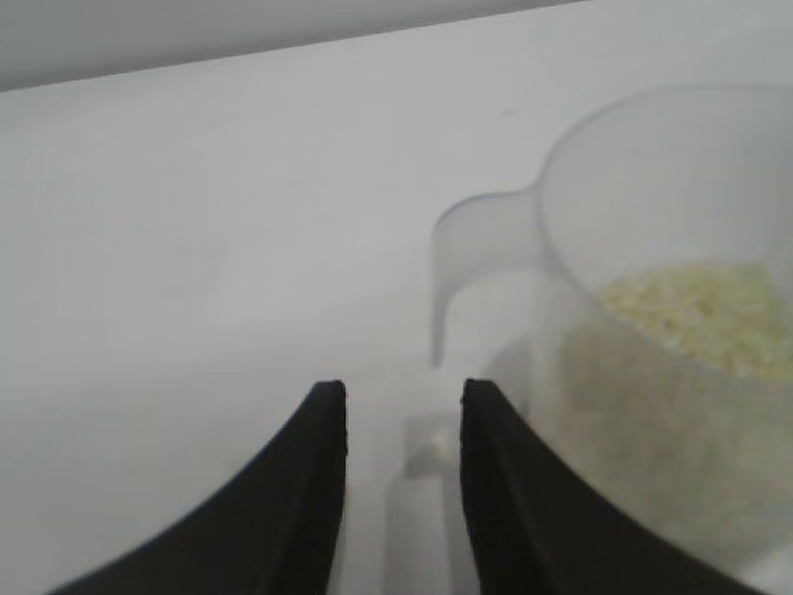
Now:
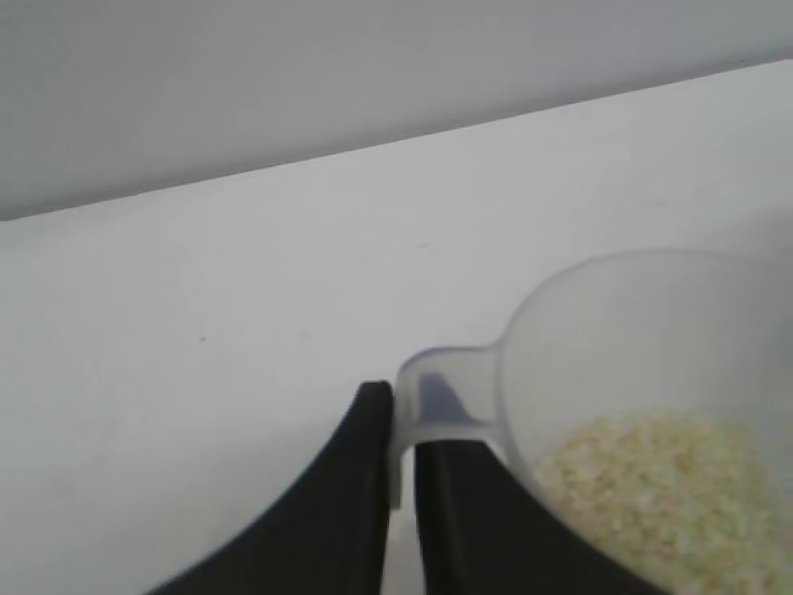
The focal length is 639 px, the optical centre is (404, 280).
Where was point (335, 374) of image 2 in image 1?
[388, 235]
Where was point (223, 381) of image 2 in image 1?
[286, 234]
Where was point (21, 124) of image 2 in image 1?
out of view
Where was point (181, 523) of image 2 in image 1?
[248, 345]
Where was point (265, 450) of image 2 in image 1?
[323, 292]
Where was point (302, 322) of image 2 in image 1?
[360, 189]
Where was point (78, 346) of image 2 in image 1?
[154, 198]
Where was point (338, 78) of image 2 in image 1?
out of view
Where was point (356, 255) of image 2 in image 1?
[412, 133]
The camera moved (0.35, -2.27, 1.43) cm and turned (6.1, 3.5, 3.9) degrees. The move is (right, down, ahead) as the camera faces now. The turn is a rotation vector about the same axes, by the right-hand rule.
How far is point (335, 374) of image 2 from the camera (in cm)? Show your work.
Match in image 1: (388, 235)
Lens distortion: small
Corrected for the turn = (388, 235) rotated by (-6.1, -3.5, -3.9) degrees = (348, 306)
Disparity in y = 306 − 374 = -68 px
Pixels from centre = 306 − 280 = 26 px
Depth = (focal length × move down − pixels from centre × move ahead) ÷ disparity = (639 × (-2.27) − 26 × 1.43) ÷ (-68) = (-1450.53 − 37.18) ÷ (-68) = -1487.71 ÷ (-68) = 21.9 cm
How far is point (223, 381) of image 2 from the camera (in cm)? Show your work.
Match in image 1: (286, 234)
Lens distortion: small
Corrected for the turn = (286, 234) rotated by (-6.1, -3.5, -3.9) degrees = (245, 311)
Disparity in y = 311 − 381 = -70 px
Pixels from centre = 311 − 280 = 31 px
Depth = (focal length × move down − pixels from centre × move ahead) ÷ disparity = (639 × (-2.27) − 31 × 1.43) ÷ (-70) = (-1450.53 − 44.33) ÷ (-70) = -1494.86 ÷ (-70) = 21.4 cm
